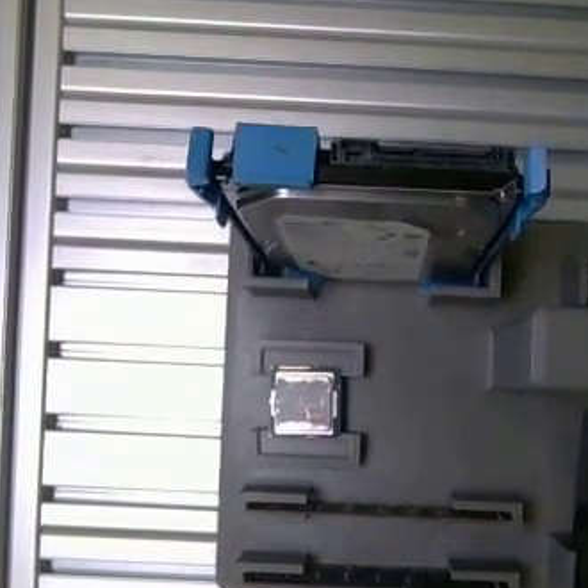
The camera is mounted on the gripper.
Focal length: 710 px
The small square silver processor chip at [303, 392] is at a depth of 0.364 meters.
